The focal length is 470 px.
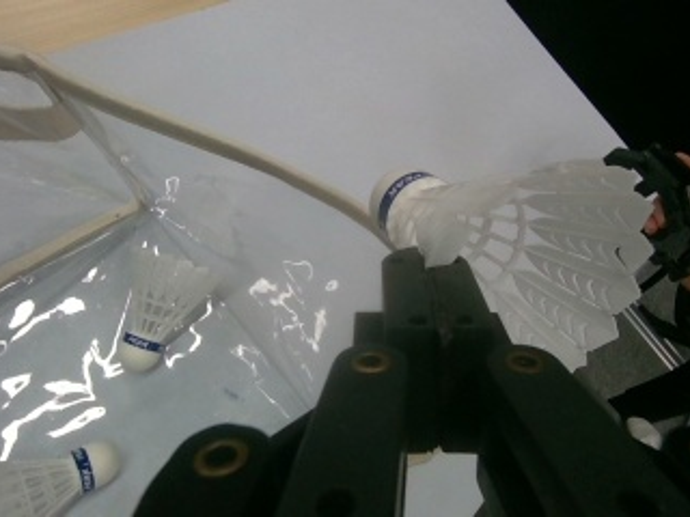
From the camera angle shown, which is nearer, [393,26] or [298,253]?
[298,253]

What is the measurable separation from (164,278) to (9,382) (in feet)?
0.369

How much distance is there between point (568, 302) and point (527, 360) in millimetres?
103

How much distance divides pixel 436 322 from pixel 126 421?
11.60 inches

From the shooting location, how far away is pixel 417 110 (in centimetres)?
49.9

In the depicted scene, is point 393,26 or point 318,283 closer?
point 318,283

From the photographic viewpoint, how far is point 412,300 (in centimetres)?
9.1

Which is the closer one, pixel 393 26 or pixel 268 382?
pixel 268 382

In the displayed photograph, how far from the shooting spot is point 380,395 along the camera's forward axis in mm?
64

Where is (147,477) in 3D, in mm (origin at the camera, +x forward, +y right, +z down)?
(307, -126, 141)

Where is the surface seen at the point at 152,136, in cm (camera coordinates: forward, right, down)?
(38.3, -15.3, -9.7)

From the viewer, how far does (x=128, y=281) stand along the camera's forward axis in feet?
1.121

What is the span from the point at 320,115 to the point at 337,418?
421mm

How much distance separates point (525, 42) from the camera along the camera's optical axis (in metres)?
0.611

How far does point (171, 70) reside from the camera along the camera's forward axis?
0.409m

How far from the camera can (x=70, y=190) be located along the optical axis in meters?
0.348

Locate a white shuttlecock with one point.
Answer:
(533,235)

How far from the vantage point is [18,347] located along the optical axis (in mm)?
307
